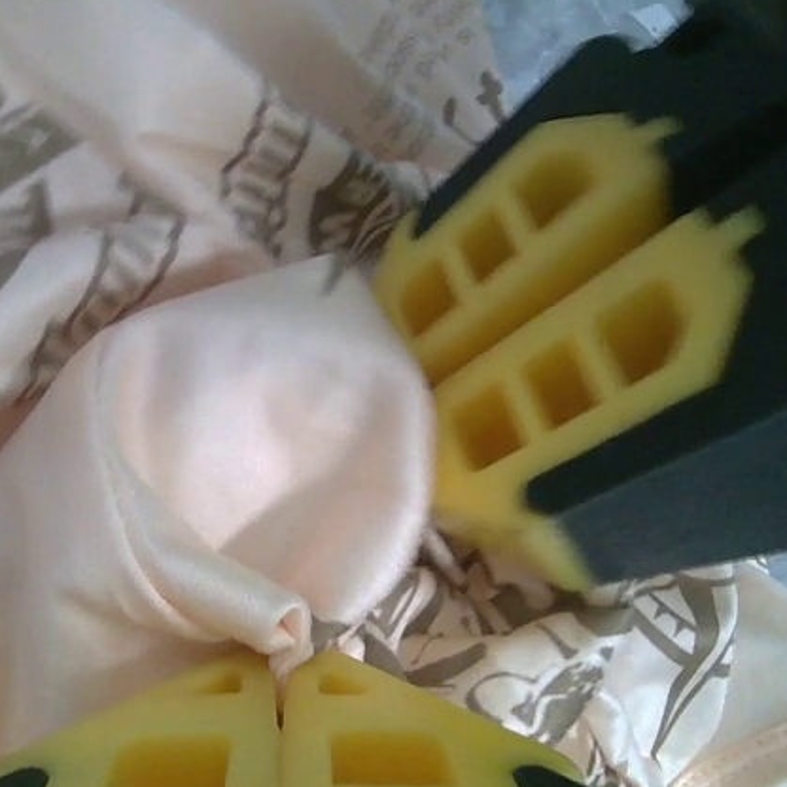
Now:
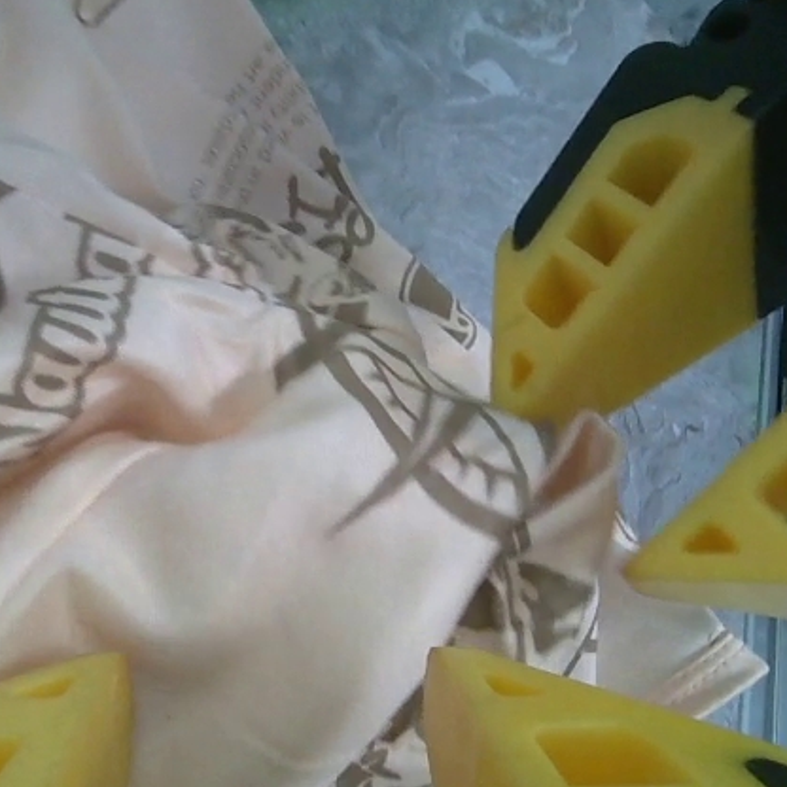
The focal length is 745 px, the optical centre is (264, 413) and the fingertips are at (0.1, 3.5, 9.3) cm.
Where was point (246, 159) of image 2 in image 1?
[404, 71]
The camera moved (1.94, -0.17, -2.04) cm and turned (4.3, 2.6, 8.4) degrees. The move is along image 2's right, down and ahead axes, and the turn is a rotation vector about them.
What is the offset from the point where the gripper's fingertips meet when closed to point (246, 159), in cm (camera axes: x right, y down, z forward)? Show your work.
Match in image 1: (404, 71)
Lens distortion: small
Corrected for the turn = (404, 71) rotated by (-4.3, -2.6, -8.4) degrees = (320, 125)
Disparity in x = 320 - 246 = 74 px
Pixels from centre = 320 - 264 = 56 px
Depth = (focal length × move right - pixels from centre × move ahead) / disparity = (745 × 1.94 - 56 × (-2.04)) / 74 = (1445.3 - (-114.24)) / 74 = 1559.54 / 74 = 21.1 cm
Right of the camera = (x - centre x) × depth / focal length = (246 - 264) × 21.1 / 745 = -0.5 cm
Down from the camera = (y - centre y) × depth / focal length = (159 - 413) × 21.1 / 745 = -7.2 cm
Offset = (right, down, depth) - fingertips = (-0.5, -7.2, 21.1) - (0.1, 3.5, 9.3) = (-0.6, -10.7, 11.8) cm
If I closed now, would that point be between the fingertips? no
